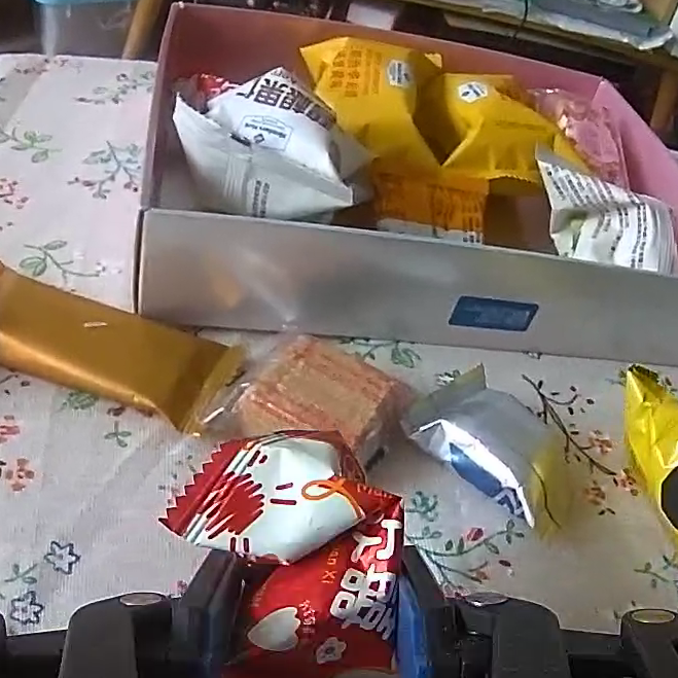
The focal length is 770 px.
**Which side is the white packet near (607, 224) on compared to the red packet near (270, 498) in the image, right or left?
a) left
b) right**
b

**Is the width of the red packet near (270, 498) under 60 mm?
a) Yes
b) No**
a

**The red packet near (270, 498) stays where it is. Does the white packet near (607, 224) need to move up or down in the image to get there?
a) down
b) up**
a

**Using the red packet near (270, 498) as the baseline, is the white packet near (607, 224) closer to the camera or farther from it?
a) farther
b) closer**
a

